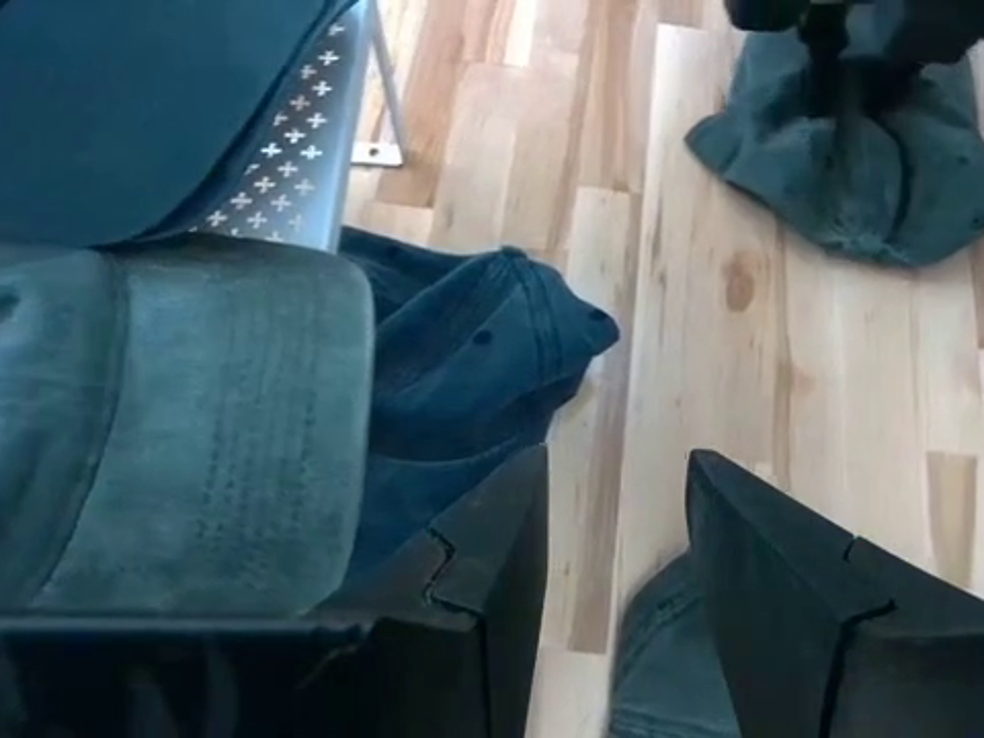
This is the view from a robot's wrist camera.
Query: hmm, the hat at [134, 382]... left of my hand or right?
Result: left
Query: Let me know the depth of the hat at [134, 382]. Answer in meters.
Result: 0.192 m
